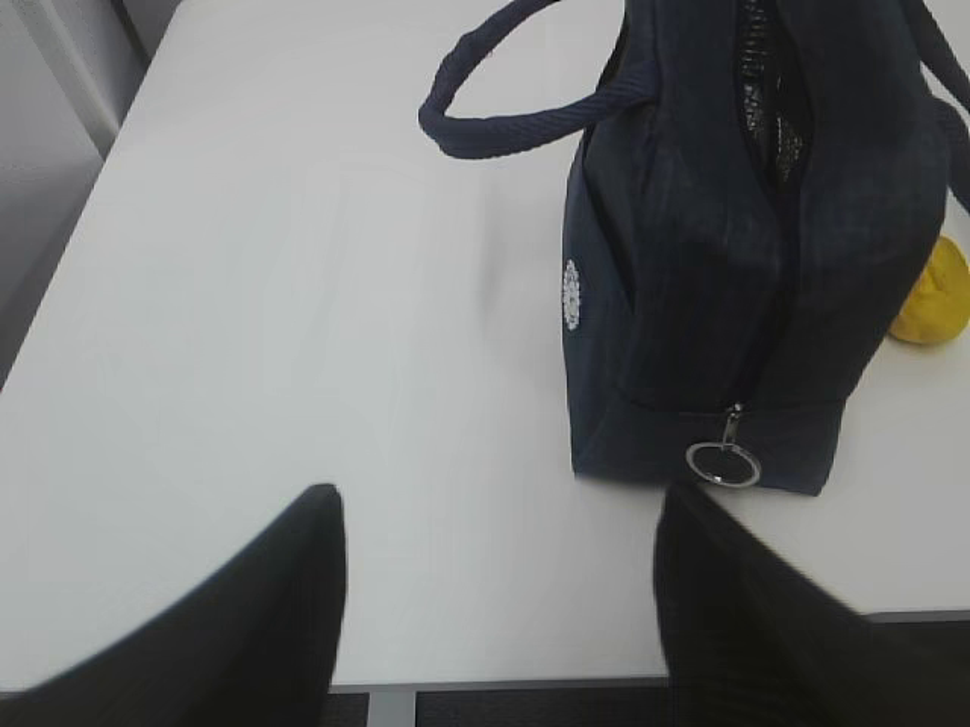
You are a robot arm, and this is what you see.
> If you cut the photo in half but wanted to keep the part of the bag at x=769, y=155, which half would you throw away, right or left?
left
> From the viewpoint of someone looking out from the camera, is the bag at x=769, y=155 on their right or left?
right
